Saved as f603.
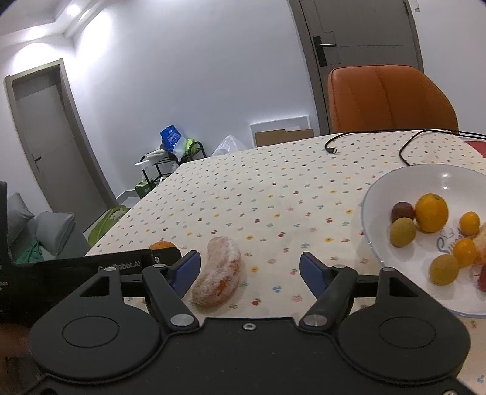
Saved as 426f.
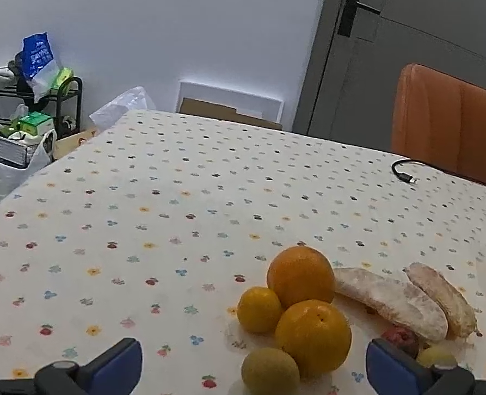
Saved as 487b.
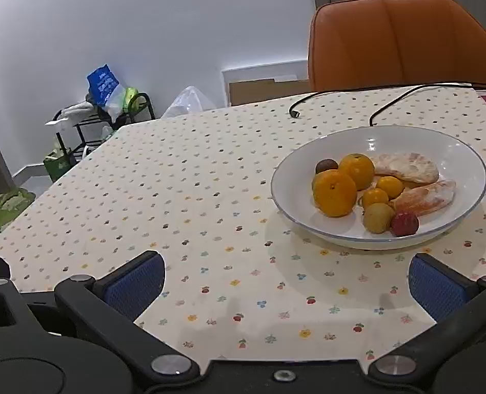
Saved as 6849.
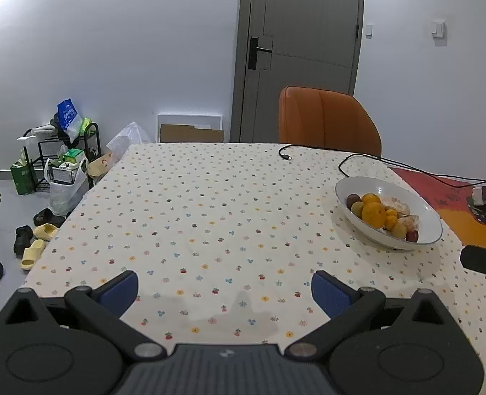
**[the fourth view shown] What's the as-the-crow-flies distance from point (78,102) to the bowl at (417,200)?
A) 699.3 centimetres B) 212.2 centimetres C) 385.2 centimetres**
B) 212.2 centimetres

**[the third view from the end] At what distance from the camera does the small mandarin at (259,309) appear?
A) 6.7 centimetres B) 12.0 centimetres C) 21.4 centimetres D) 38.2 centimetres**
C) 21.4 centimetres

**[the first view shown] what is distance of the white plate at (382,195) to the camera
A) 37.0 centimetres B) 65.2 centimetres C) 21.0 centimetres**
C) 21.0 centimetres

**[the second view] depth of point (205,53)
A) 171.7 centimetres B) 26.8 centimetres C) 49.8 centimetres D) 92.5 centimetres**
A) 171.7 centimetres

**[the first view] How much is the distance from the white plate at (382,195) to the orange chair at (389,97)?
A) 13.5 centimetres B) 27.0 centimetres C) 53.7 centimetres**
C) 53.7 centimetres

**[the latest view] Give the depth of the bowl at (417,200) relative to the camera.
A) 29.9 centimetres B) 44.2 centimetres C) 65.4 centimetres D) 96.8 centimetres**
B) 44.2 centimetres

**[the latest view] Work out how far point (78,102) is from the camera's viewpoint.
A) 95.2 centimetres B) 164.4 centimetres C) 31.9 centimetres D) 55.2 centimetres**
B) 164.4 centimetres

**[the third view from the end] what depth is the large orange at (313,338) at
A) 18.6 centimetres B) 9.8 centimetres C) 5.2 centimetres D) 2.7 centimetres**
A) 18.6 centimetres

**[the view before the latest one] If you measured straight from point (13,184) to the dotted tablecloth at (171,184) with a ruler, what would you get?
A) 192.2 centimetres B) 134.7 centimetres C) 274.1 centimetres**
C) 274.1 centimetres

